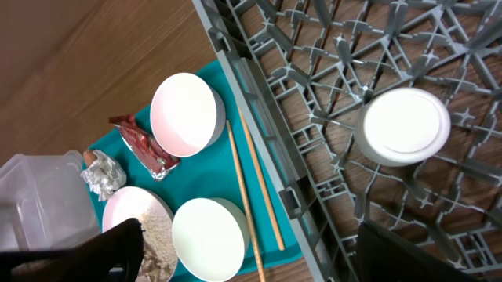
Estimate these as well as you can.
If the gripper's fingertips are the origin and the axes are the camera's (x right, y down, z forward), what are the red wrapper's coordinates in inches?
(-5.6, -0.1, 12.0)

